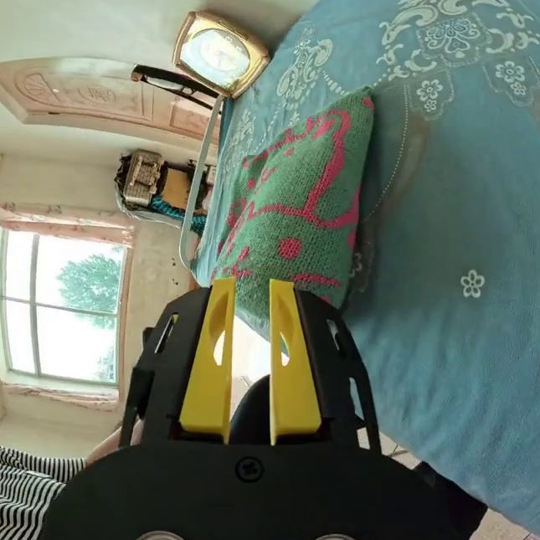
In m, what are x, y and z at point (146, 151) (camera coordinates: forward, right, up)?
(2.277, -1.390, 1.384)

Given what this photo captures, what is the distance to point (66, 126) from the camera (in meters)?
1.551

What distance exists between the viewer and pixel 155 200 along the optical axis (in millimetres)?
2528

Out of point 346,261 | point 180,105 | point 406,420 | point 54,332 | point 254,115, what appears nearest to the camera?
point 406,420

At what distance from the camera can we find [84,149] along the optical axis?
215.3cm

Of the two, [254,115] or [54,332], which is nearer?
[254,115]

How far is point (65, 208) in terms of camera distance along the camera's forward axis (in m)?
2.537

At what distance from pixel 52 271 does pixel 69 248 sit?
524 mm

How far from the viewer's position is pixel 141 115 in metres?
1.689

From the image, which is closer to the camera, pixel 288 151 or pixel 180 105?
pixel 288 151

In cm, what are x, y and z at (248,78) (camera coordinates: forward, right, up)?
(91.5, -8.5, 92.3)

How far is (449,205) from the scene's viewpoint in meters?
0.208

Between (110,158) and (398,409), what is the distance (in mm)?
3631

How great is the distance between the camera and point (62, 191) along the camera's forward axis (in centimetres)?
246.3

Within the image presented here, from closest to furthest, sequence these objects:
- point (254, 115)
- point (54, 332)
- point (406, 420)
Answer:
1. point (406, 420)
2. point (254, 115)
3. point (54, 332)

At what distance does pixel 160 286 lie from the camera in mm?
3408

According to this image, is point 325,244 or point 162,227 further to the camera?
point 162,227

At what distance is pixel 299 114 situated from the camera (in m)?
0.540

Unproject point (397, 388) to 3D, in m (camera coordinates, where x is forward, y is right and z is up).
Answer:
(0.228, 0.151, -0.134)

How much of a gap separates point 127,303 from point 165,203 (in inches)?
69.09

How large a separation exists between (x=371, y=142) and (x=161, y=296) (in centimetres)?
368.5

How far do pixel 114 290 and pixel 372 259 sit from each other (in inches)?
155.35

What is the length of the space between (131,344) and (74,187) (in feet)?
8.622
